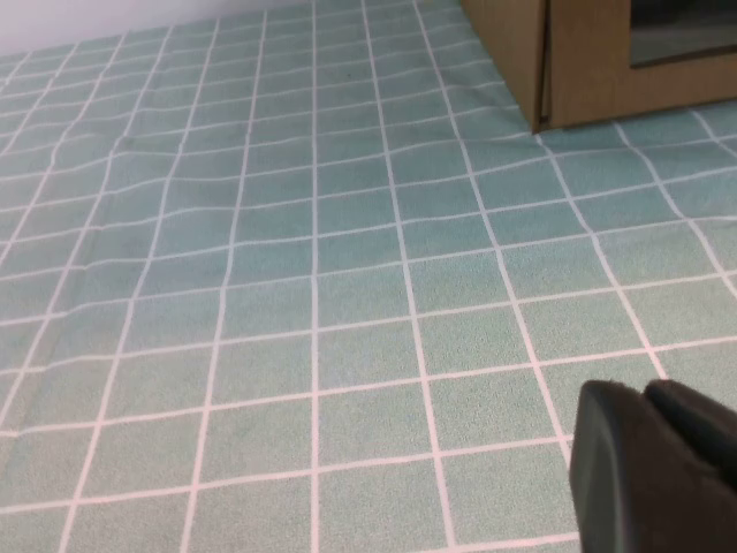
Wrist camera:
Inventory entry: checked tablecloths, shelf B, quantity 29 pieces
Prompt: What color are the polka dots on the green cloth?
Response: The green cloth has no polka dots; it has a grid of pale lines.

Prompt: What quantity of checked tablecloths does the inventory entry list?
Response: 29 pieces

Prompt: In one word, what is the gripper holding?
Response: Nothing

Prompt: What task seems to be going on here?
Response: Unclear, perhaps approaching the brown object

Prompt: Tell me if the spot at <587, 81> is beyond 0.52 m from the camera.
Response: No.

